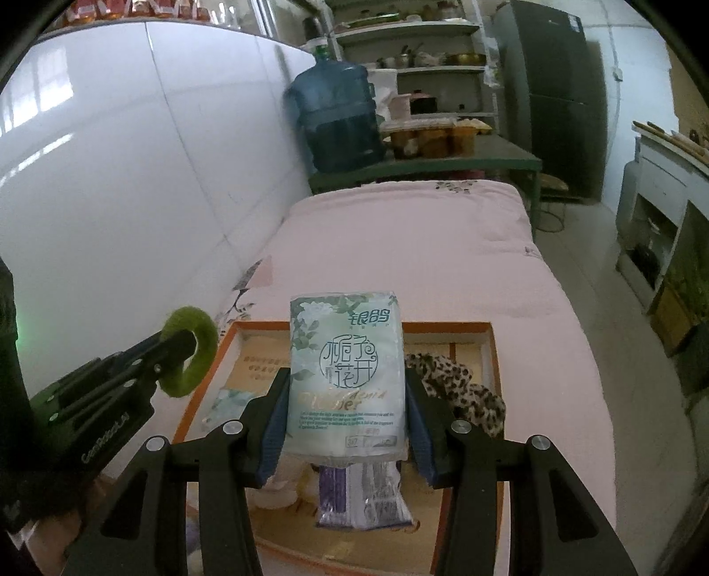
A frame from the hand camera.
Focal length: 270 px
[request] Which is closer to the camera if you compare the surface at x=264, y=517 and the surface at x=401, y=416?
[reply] The surface at x=401, y=416
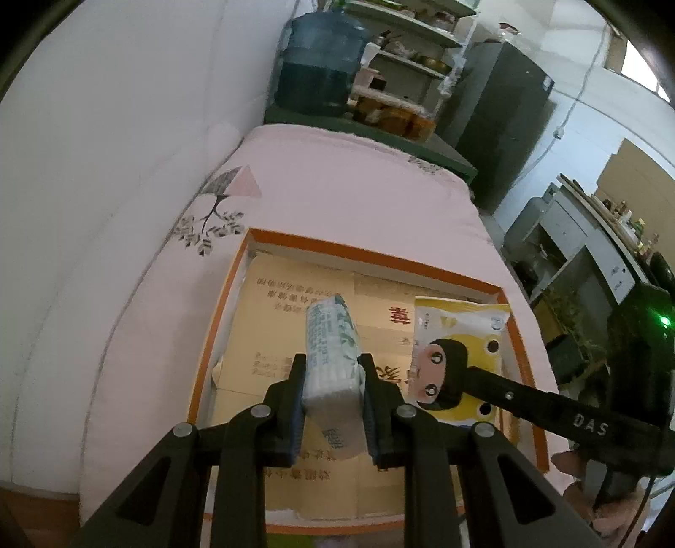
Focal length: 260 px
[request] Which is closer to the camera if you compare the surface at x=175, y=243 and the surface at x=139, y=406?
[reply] The surface at x=139, y=406
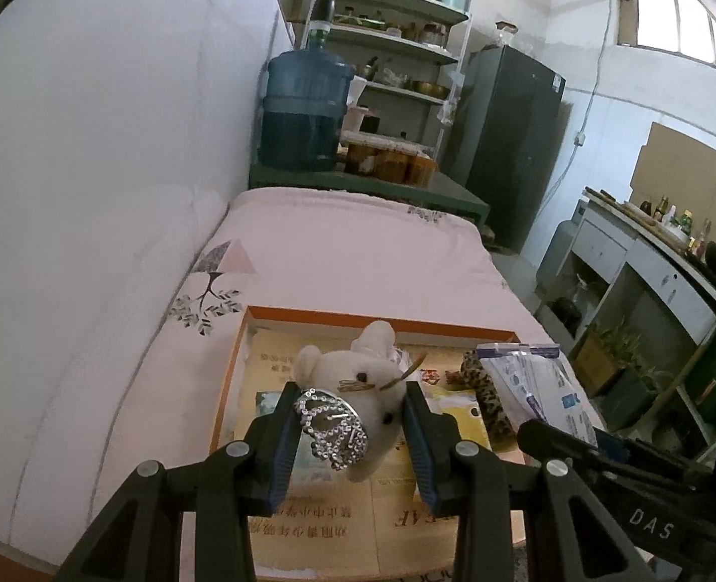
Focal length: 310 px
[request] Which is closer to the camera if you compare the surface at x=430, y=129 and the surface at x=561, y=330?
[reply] The surface at x=561, y=330
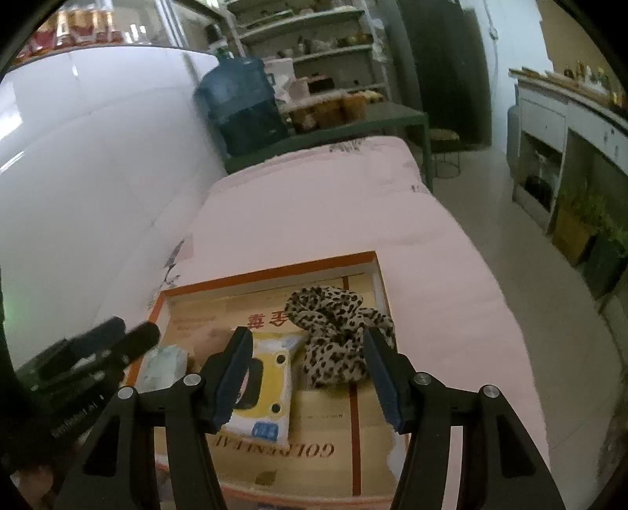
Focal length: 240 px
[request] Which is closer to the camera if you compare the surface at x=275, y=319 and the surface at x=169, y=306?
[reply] The surface at x=275, y=319
